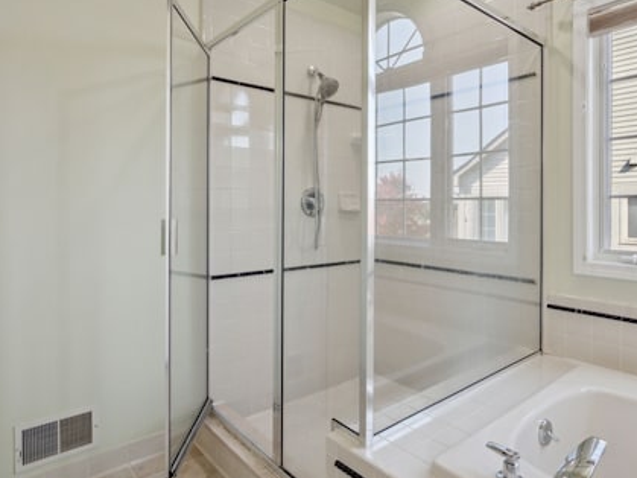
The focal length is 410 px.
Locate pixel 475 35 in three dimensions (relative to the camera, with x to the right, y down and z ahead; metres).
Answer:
(0.72, -0.93, 1.81)

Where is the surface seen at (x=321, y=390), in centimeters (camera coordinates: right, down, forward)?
(2, 59, 166)

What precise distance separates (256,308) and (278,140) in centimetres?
112

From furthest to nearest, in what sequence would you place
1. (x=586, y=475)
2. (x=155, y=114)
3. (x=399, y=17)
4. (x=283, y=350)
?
(x=155, y=114) → (x=283, y=350) → (x=399, y=17) → (x=586, y=475)

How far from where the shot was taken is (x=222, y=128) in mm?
2247

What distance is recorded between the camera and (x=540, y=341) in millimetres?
2025

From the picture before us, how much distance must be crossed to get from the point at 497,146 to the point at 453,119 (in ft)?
0.83

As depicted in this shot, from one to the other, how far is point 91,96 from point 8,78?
30cm

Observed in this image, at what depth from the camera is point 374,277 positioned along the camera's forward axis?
1.35 metres

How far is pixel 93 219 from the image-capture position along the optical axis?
193 cm

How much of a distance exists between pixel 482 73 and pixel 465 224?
69cm

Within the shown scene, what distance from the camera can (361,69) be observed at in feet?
4.23

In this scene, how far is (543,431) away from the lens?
142cm

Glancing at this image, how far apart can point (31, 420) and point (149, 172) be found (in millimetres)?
1169

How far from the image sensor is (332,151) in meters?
1.54

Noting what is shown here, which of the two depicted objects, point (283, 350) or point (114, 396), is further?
point (114, 396)

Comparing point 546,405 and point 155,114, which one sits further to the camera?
point 155,114

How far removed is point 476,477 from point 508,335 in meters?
1.00

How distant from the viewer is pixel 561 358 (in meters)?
1.94

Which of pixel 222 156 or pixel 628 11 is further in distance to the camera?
pixel 222 156

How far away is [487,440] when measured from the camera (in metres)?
1.26

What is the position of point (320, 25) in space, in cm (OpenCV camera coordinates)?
(1, -85, 160)

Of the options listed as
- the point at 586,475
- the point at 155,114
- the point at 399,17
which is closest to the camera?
the point at 586,475
